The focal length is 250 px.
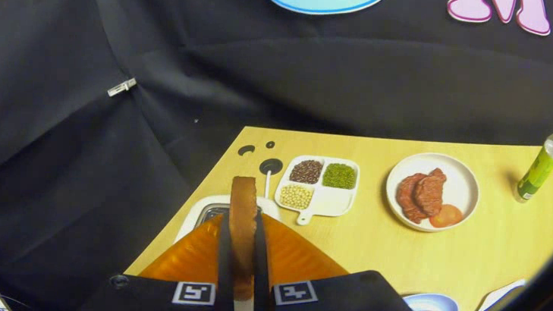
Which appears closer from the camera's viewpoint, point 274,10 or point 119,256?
point 274,10

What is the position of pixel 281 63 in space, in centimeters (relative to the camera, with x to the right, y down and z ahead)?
(1.5, -25.2, 55.9)

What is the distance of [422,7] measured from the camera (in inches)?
13.44

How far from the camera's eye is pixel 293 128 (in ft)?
2.382

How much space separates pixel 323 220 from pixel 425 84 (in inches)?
15.83

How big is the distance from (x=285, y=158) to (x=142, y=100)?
1.720ft

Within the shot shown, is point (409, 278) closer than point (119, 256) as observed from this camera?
Yes

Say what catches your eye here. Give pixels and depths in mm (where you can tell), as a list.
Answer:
- white toaster (197,217): 298 mm
- wooden table (482,247)
- blue-rimmed plate (432,309)
- green bottle (542,164)

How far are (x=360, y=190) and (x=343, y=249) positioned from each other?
150mm

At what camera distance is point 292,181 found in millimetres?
514

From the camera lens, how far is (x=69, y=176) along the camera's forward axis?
1.686 ft

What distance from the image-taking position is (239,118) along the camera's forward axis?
2.520 feet

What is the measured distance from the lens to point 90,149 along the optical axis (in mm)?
572

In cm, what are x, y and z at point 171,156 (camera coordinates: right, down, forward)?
(-38.9, 1.3, 86.7)

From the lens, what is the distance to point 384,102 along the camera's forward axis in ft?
1.810

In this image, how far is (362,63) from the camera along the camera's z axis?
1.615 ft

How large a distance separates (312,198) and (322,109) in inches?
11.22

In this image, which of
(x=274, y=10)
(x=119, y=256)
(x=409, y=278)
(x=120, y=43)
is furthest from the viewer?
(x=119, y=256)
